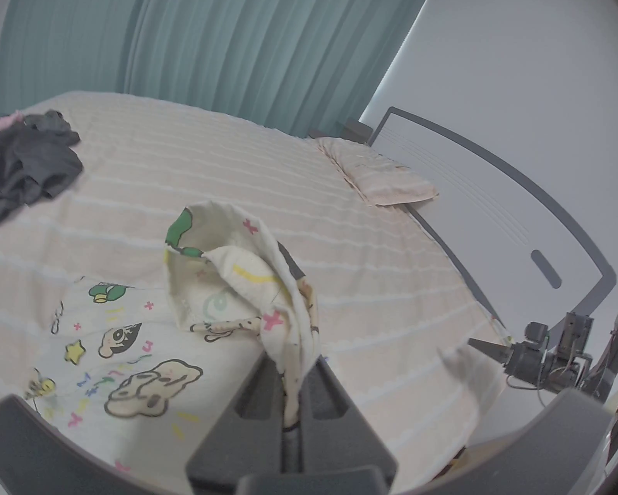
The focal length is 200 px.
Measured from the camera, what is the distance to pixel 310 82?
1.151 metres

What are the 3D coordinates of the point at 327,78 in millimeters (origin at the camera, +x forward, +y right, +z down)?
(1176, 164, -1220)

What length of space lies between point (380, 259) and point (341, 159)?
2.068 feet

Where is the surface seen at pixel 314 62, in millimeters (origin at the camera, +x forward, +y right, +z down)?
(1053, 64, -1256)

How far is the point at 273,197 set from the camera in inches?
18.61

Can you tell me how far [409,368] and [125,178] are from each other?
625mm

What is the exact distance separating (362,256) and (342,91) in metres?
1.480

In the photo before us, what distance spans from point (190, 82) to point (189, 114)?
54.4cm

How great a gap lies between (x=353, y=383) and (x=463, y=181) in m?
0.935

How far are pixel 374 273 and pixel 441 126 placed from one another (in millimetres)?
954

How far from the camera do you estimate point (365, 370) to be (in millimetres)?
256

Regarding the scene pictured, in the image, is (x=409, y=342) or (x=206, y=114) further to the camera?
(x=206, y=114)

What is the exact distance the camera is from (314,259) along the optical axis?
14.90 inches

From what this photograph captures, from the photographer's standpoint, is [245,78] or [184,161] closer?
[184,161]

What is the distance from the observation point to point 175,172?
0.370m

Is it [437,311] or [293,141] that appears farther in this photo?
[293,141]

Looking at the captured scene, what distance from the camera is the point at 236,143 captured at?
645 mm

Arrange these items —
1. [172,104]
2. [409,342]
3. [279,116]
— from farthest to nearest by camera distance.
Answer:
[279,116] > [172,104] > [409,342]

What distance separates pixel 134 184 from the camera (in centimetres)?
28.8

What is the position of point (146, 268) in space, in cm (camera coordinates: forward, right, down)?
(20.9, -20.8, 3.0)

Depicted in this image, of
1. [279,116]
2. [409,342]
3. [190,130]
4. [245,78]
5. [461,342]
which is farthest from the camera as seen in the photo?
[279,116]

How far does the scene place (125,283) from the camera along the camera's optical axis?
0.182 m

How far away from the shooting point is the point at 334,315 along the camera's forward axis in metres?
0.306
